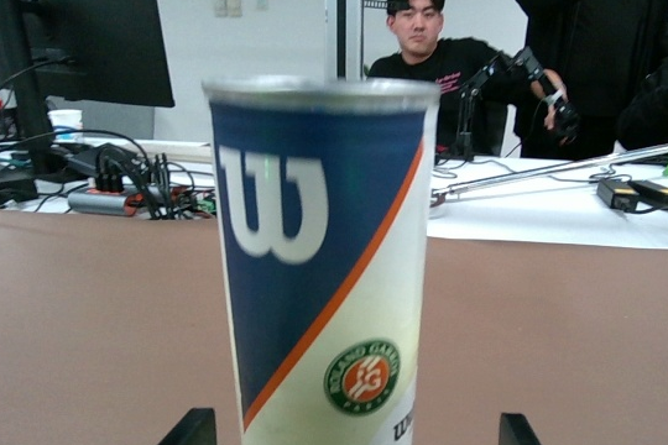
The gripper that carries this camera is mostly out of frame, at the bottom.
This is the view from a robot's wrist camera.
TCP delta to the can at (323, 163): left 0.007 meters, then up 0.090 meters, then back 0.028 meters
